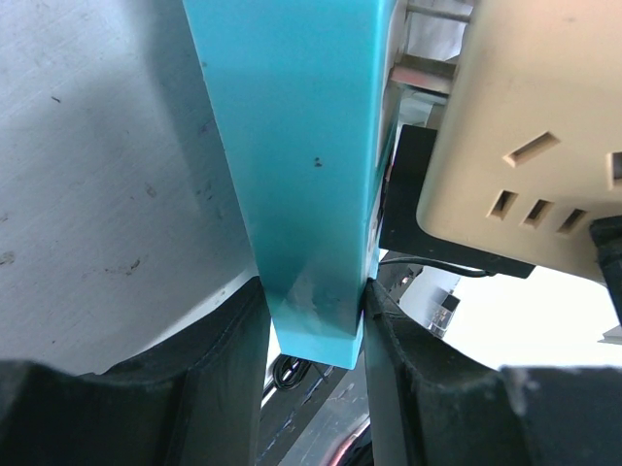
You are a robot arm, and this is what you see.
[INFO] closer: the spot at pixel [258, 280] or the spot at pixel [442, 32]: the spot at pixel [258, 280]
[INFO] the spot at pixel [159, 338]/the spot at pixel [597, 200] closer to camera: the spot at pixel [597, 200]
[INFO] the spot at pixel [355, 46] camera range: 63 mm
[INFO] the spot at pixel [293, 298] z-depth: 136 mm
[INFO] the spot at pixel [225, 383] observed depth: 83 mm
